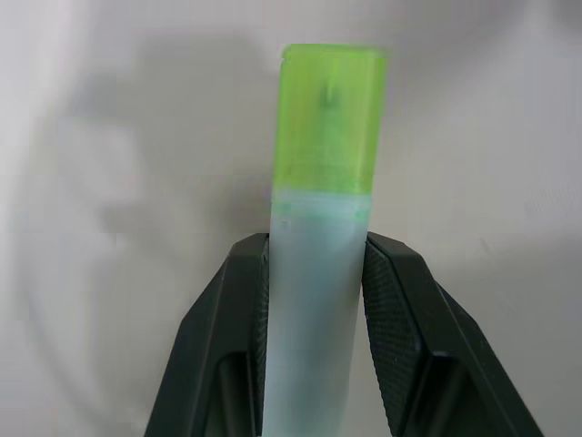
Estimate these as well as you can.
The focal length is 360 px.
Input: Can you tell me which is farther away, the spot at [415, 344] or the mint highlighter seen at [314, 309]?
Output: the mint highlighter seen at [314, 309]
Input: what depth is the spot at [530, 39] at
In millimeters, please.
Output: 113 mm
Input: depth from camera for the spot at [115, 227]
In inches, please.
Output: 6.1 in
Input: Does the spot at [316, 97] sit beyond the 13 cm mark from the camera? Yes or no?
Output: no
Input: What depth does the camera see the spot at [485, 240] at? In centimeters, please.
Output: 10.8 cm
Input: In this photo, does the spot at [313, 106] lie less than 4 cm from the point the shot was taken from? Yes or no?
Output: no
